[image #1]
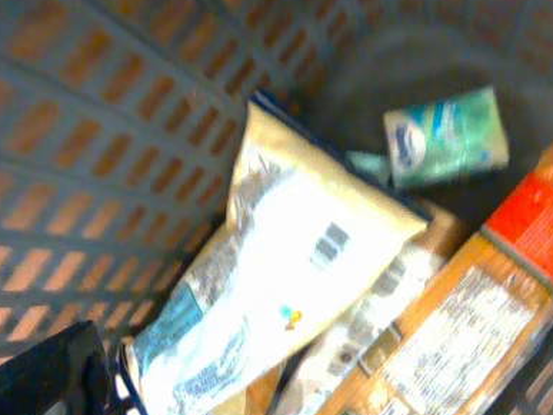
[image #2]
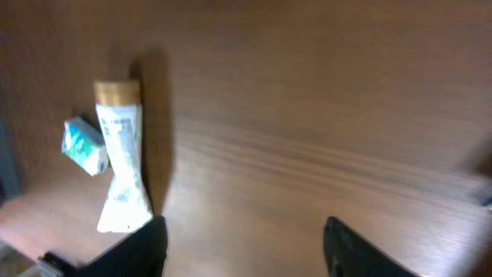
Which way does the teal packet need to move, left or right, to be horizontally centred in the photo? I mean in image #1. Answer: left
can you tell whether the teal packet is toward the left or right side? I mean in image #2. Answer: left
